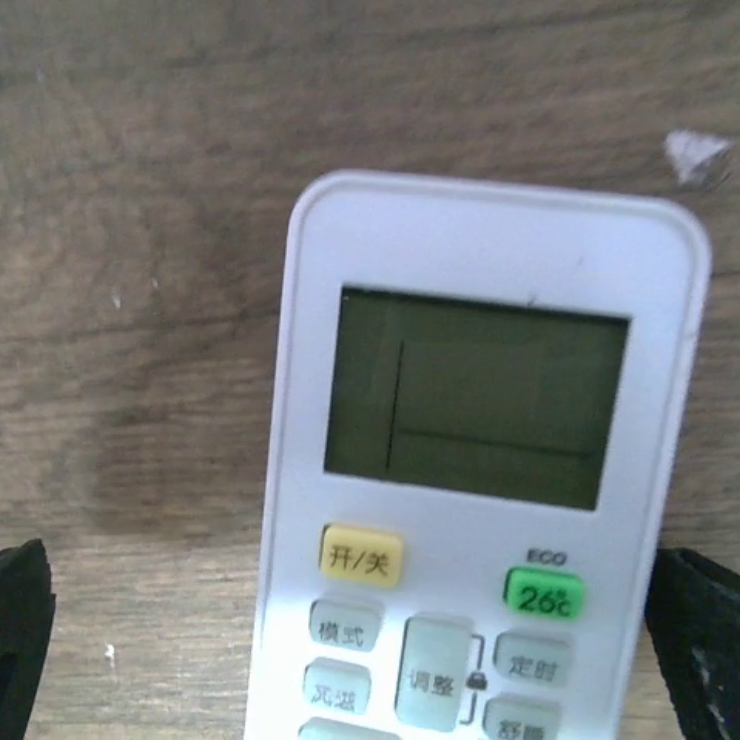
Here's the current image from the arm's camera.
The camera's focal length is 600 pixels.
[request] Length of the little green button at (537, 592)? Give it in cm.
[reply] 1.0
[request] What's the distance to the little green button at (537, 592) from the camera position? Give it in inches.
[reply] 3.2
